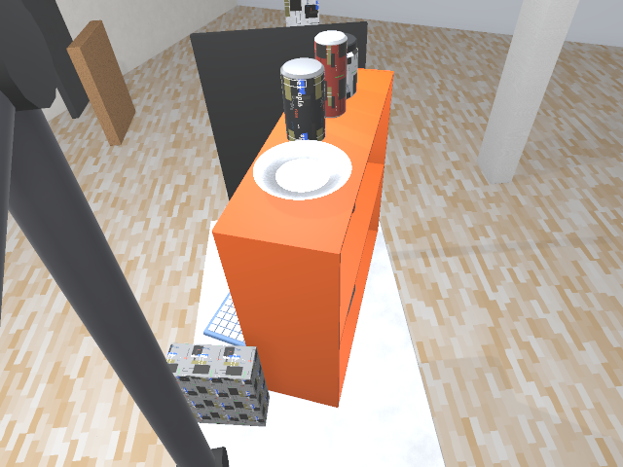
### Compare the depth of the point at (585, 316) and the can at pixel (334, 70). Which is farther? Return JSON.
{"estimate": "point at (585, 316)"}

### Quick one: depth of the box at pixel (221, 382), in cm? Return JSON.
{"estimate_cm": 70.4}

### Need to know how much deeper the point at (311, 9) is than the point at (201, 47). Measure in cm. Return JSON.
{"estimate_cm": 102.4}

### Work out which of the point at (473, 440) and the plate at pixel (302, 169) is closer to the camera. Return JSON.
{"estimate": "plate at pixel (302, 169)"}

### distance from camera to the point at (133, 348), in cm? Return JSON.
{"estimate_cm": 39.6}

